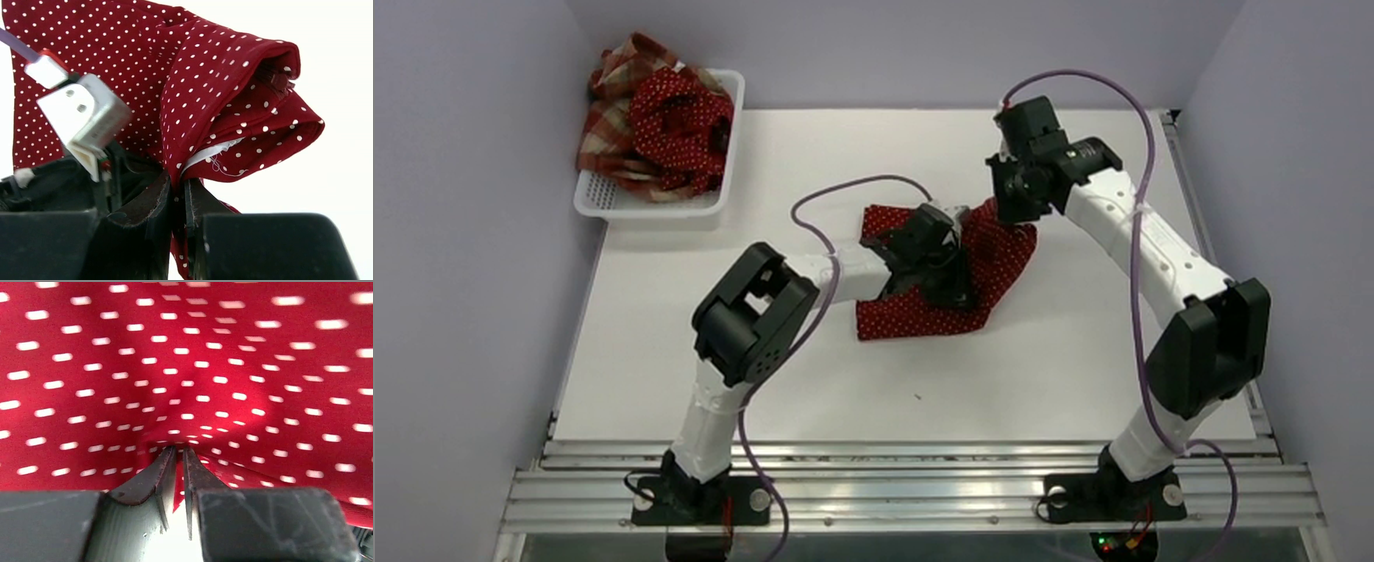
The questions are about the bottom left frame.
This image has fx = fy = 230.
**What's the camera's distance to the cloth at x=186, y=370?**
I'd say 12.2cm.

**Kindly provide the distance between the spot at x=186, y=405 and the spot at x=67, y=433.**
6.5cm or so.

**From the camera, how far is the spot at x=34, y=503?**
Maybe 3.3cm.

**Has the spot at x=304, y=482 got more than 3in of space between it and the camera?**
yes

